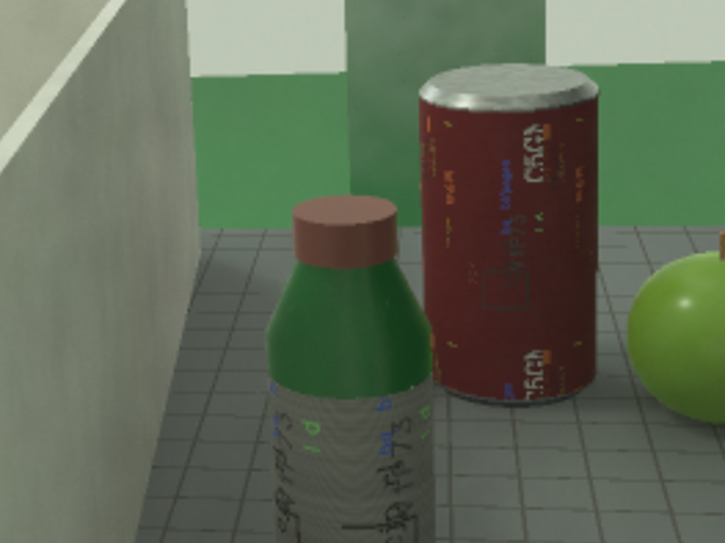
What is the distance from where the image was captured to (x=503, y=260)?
615 mm

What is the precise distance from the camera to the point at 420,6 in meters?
2.442

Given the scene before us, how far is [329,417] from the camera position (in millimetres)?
467

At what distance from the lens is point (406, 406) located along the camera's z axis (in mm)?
472

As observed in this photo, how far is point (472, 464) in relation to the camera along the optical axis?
0.591 meters

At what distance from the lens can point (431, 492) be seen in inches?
19.36
